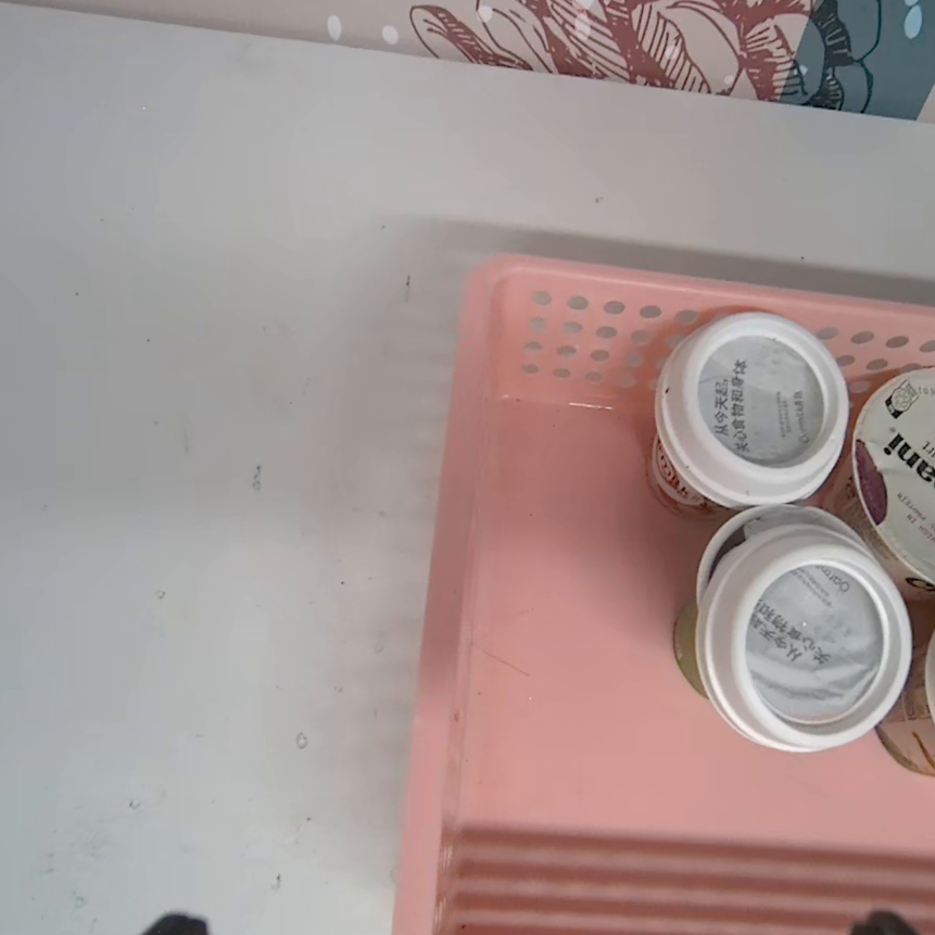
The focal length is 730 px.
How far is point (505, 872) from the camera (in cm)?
28.2
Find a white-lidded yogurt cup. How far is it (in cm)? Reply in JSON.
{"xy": [749, 403], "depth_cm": 28.0}
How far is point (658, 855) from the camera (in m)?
0.289
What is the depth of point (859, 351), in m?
0.305
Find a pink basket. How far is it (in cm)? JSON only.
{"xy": [641, 874], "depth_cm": 28.6}
